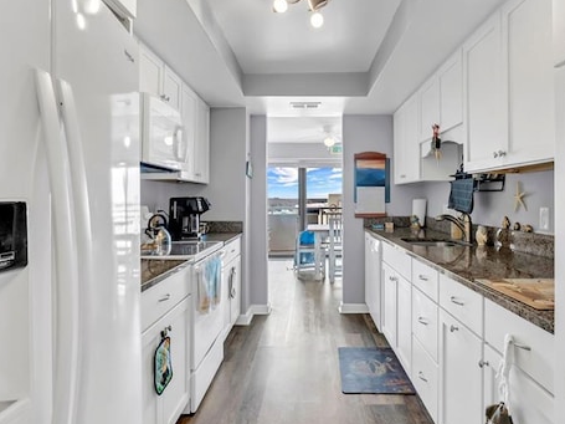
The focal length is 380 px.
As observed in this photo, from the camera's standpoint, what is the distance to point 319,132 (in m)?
6.19

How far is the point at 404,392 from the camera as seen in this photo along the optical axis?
2410 mm

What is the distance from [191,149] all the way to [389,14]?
188 cm

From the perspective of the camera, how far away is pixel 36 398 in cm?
69

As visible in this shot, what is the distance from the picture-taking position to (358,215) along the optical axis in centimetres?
414

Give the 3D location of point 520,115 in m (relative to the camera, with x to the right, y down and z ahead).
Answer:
(1.05, -0.43, 1.59)

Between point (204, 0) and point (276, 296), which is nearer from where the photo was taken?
point (204, 0)

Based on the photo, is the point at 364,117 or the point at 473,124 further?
the point at 364,117

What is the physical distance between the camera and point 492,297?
127cm

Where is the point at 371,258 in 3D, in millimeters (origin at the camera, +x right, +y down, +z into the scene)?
(904, 458, 3769)

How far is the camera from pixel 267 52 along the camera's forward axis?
3036 millimetres

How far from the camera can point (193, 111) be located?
10.9 ft

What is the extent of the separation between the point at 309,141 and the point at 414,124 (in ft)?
12.9

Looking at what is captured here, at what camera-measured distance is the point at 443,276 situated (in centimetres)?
177

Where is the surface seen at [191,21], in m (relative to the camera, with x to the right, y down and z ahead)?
(-0.49, -1.03, 2.04)

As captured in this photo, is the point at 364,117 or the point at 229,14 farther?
the point at 364,117

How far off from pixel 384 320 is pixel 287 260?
446cm

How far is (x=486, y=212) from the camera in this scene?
2611mm

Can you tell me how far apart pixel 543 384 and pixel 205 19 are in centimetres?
234

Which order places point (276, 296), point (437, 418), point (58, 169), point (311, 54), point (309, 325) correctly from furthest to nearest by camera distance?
point (276, 296) → point (309, 325) → point (311, 54) → point (437, 418) → point (58, 169)

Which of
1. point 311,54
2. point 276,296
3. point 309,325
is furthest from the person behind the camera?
point 276,296

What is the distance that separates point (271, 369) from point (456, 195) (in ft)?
6.17

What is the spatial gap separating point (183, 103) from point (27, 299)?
256cm
